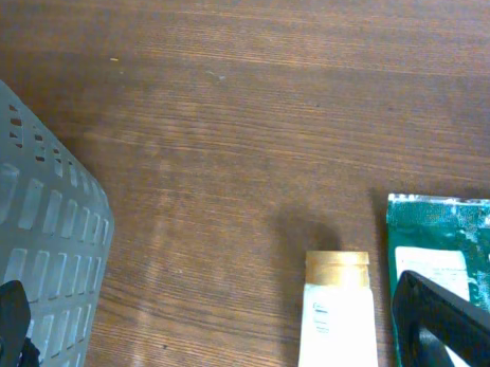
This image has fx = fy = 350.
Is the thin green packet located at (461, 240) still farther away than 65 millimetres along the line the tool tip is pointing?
Yep
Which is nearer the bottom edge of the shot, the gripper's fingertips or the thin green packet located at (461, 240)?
The gripper's fingertips
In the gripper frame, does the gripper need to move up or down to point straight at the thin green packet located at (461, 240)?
down
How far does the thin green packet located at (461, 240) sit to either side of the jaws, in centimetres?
21.3 to the right
